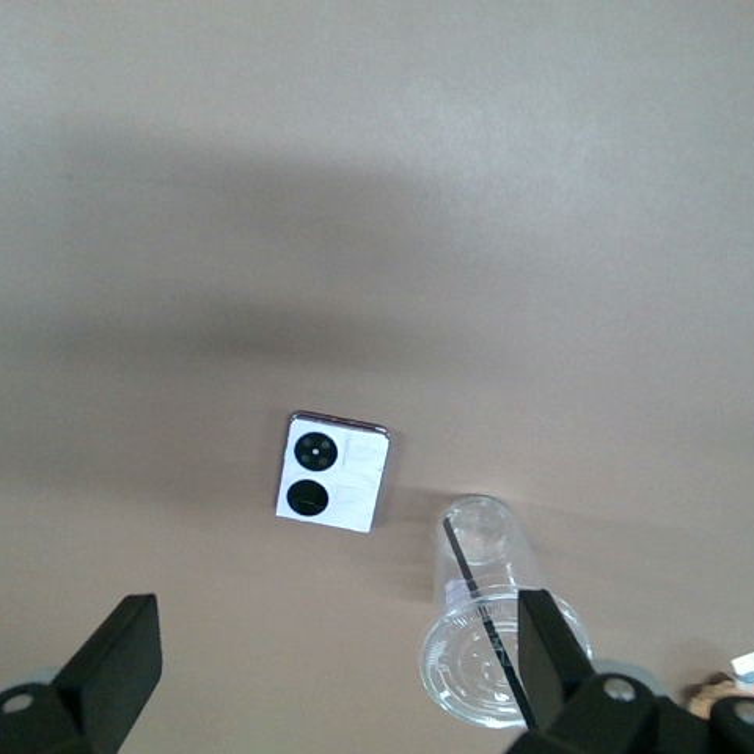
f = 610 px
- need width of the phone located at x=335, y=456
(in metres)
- Probably around 0.073 m.
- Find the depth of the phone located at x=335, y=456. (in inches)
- It's roughly 17.4 in from the lens.
